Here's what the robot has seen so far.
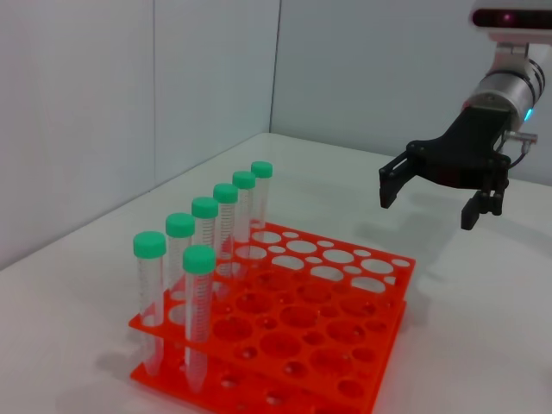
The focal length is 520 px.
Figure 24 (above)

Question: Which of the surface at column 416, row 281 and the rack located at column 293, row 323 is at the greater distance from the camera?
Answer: surface at column 416, row 281

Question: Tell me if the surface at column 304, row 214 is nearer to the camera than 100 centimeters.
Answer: Yes.

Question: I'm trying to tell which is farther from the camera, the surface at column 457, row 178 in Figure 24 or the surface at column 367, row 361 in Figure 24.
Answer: surface at column 457, row 178 in Figure 24

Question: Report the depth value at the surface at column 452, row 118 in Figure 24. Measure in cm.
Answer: 89.1

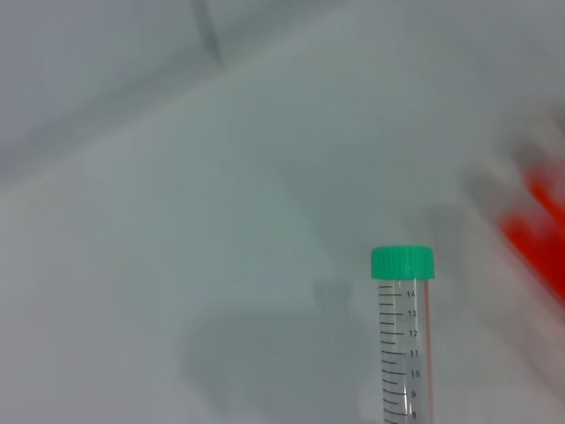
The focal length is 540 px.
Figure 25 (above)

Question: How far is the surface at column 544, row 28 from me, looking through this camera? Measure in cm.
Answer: 39.0

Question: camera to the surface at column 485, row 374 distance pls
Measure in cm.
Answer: 29.1

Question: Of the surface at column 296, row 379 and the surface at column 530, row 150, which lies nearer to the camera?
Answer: surface at column 296, row 379

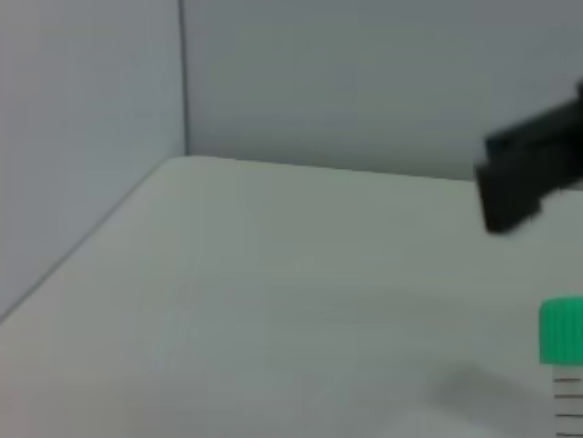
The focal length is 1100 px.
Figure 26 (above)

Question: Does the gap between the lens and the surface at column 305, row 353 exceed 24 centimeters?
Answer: Yes.

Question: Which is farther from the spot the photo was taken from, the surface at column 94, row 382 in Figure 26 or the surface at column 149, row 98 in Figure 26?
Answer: surface at column 149, row 98 in Figure 26

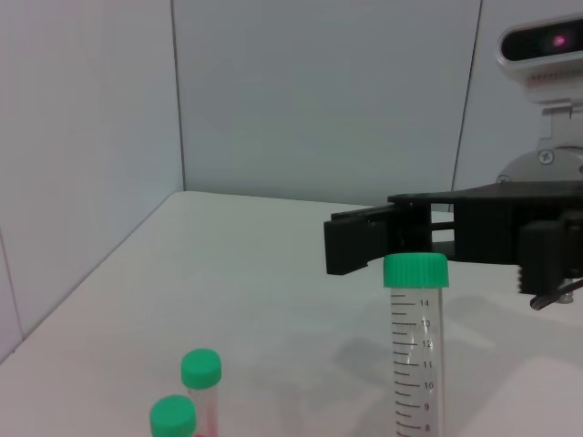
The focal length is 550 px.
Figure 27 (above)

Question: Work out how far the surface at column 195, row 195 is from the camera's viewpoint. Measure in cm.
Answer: 76.4

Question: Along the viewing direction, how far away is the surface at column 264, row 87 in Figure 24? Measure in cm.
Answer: 96.2

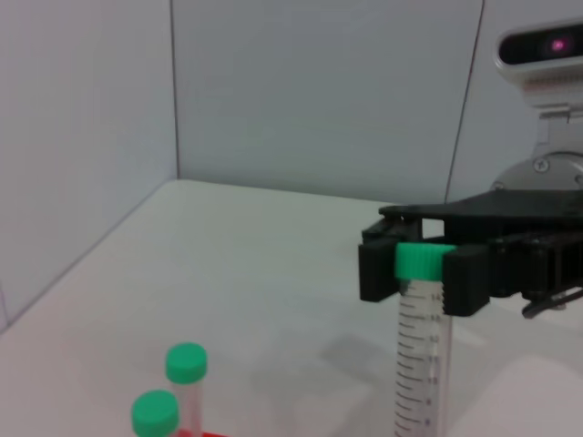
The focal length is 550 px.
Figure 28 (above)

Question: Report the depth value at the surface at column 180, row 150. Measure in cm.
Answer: 77.9

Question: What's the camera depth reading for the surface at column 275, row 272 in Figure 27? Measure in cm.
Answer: 59.0

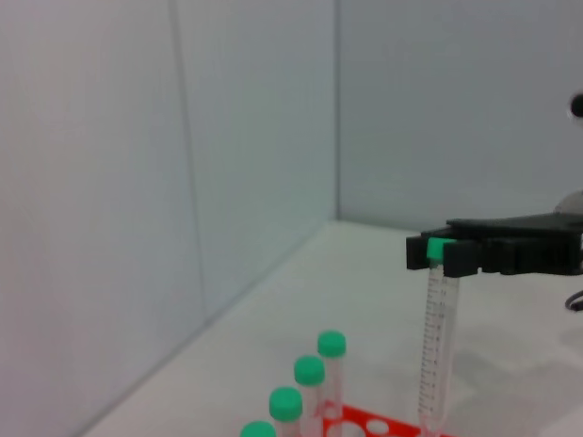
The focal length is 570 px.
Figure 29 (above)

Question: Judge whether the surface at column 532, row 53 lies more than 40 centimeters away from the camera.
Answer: Yes.

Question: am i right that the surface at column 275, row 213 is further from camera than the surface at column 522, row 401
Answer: Yes.

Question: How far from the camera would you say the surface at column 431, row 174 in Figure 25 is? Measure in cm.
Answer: 34.8

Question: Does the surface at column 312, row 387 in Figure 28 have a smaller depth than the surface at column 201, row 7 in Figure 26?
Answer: Yes.

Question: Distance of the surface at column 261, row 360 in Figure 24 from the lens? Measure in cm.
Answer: 34.2

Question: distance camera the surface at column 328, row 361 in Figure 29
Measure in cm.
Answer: 41.3

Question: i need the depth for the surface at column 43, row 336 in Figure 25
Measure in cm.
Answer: 32.0

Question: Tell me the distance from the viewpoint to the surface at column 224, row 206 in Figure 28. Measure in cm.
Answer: 70.4

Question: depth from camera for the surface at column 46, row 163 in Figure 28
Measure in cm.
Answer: 49.8

